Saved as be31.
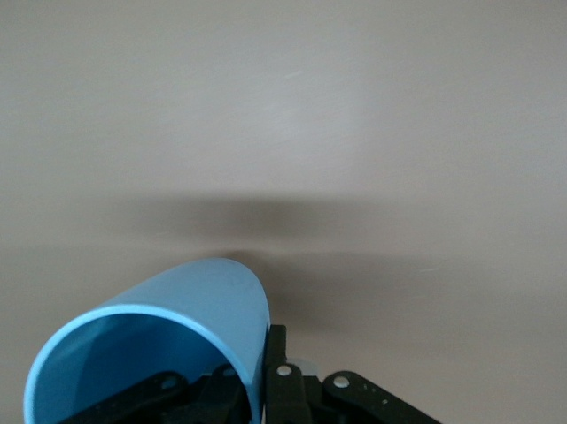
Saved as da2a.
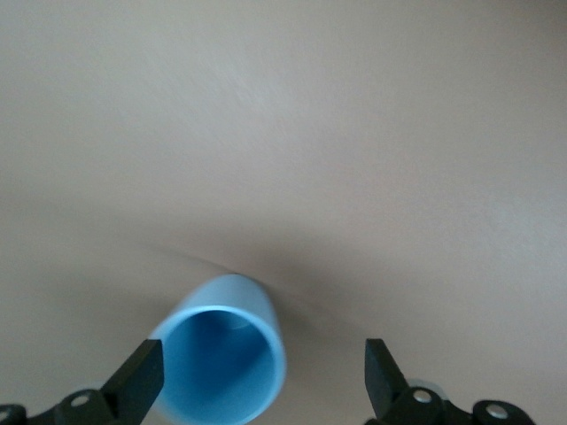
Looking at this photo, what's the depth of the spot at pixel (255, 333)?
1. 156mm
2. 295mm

2

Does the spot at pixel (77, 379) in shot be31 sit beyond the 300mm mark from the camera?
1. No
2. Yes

1

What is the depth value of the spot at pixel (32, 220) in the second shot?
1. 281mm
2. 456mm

1

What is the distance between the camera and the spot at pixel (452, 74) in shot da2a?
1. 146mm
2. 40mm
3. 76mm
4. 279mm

4

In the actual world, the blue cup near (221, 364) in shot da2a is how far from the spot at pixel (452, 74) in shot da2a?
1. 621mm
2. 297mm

2

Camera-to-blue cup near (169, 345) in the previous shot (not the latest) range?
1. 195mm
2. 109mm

1

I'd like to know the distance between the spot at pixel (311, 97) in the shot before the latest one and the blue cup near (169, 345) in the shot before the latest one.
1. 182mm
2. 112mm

1

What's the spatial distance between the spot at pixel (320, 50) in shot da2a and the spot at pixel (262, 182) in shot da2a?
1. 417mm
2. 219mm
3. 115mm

3

